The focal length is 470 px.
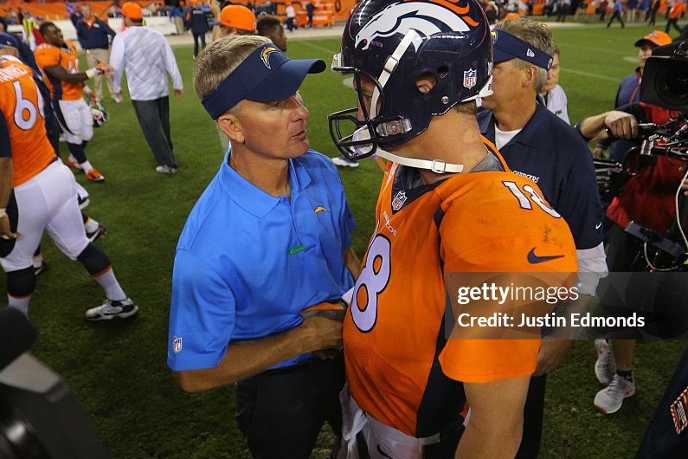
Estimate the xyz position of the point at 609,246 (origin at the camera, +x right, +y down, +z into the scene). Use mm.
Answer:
(2106, 131, 3652)

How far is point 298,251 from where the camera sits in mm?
2075

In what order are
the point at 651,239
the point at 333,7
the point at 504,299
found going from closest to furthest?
the point at 504,299
the point at 651,239
the point at 333,7

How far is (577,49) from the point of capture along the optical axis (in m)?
18.1

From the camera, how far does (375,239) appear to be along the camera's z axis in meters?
1.71

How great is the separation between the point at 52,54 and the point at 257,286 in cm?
747

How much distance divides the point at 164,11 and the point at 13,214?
25.7 meters

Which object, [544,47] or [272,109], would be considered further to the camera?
[544,47]

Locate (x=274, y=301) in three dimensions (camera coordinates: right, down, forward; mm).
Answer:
(-296, 308, 2041)

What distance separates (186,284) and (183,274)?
4 cm

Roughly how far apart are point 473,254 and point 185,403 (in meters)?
3.15

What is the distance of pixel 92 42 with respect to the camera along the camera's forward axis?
1165cm

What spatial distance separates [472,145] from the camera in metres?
1.44

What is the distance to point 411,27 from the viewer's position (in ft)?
4.43

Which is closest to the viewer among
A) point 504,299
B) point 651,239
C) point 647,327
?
point 504,299

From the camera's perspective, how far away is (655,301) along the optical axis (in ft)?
10.4

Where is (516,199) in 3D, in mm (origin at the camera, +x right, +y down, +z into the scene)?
(458, -80, 1227)

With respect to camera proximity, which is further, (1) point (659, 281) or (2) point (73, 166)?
(2) point (73, 166)

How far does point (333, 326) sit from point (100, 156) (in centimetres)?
818

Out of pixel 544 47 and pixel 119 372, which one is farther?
pixel 119 372

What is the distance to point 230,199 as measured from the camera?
1.94 m

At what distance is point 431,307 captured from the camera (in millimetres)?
1403

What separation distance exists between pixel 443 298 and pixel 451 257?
20cm
